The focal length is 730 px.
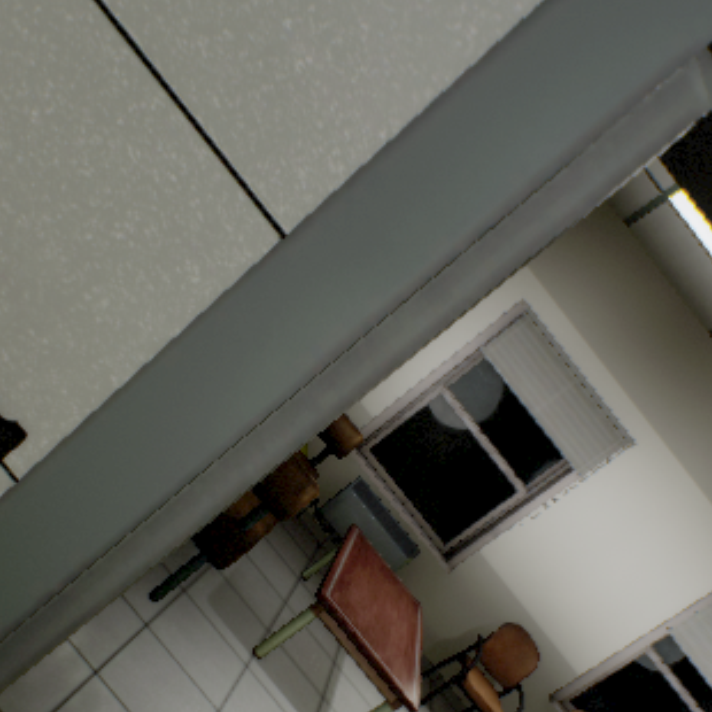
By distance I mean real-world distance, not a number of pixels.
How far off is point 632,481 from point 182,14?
216 inches

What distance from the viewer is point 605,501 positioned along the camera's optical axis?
18.8ft

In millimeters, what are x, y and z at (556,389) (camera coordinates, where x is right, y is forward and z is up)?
(1512, 5749, -305)

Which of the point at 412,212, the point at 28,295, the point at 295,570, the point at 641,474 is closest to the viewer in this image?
the point at 412,212

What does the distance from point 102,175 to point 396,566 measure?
5.22 meters

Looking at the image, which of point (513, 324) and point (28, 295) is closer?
point (28, 295)

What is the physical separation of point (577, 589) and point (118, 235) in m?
5.60

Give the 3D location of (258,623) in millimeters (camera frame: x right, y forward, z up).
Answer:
(-556, 3927, -1523)

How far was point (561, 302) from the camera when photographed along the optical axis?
5.80m

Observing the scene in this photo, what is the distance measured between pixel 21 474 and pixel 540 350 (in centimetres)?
514

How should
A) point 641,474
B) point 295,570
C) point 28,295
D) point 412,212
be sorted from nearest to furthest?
point 412,212, point 28,295, point 295,570, point 641,474

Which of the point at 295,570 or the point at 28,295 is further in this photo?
the point at 295,570

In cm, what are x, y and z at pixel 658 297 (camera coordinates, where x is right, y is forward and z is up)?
(220, 573, 36)

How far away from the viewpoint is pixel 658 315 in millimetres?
5726

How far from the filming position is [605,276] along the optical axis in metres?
5.77

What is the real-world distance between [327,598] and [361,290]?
294 cm

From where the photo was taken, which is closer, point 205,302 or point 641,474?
point 205,302

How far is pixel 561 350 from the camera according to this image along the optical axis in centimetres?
572

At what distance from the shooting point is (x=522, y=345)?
578cm

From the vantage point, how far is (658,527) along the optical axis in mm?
5698

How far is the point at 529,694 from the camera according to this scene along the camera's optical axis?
5.77m

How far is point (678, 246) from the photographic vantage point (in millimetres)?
5080

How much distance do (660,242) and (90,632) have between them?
4.43 metres
